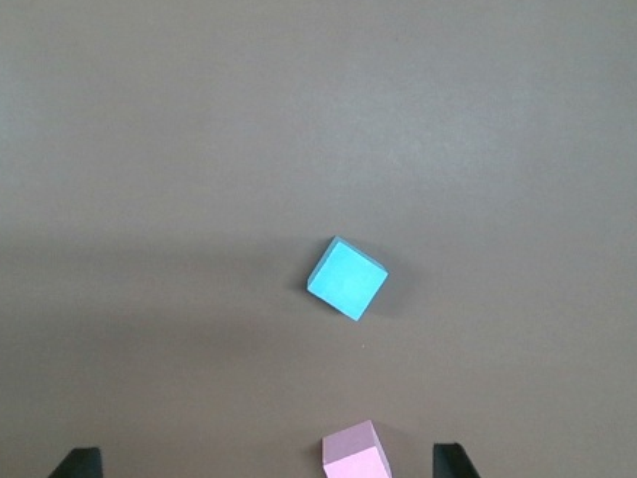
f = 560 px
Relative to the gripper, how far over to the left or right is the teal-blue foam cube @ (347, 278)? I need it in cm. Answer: I'd say 6 centimeters right.
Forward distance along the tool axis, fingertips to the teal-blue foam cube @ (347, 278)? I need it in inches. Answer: 16 inches in the pointing direction.
